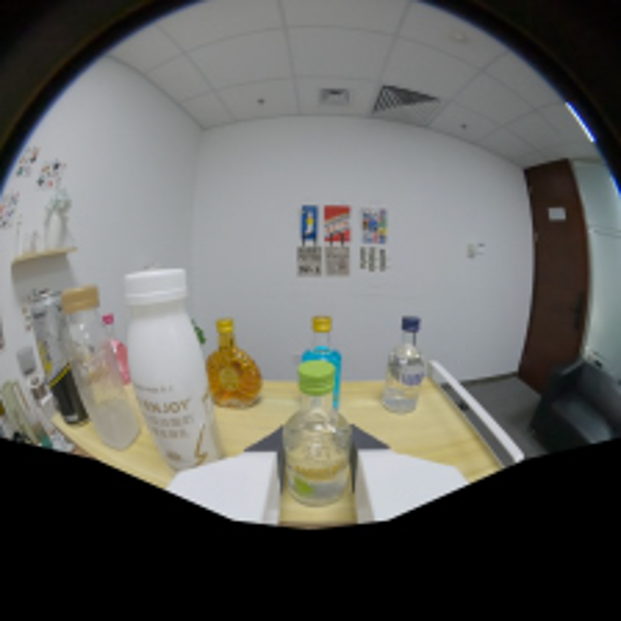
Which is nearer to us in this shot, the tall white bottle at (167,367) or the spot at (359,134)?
the tall white bottle at (167,367)
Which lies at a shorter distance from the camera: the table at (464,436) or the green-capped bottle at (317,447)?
the green-capped bottle
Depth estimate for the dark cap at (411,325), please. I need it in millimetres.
approx. 215 mm
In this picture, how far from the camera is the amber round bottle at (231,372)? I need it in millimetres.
approx. 228 mm
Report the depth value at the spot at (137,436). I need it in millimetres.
approx. 159 mm
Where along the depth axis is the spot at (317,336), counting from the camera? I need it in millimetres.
approx. 222 mm
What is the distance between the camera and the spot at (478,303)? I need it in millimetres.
approx. 1905 mm
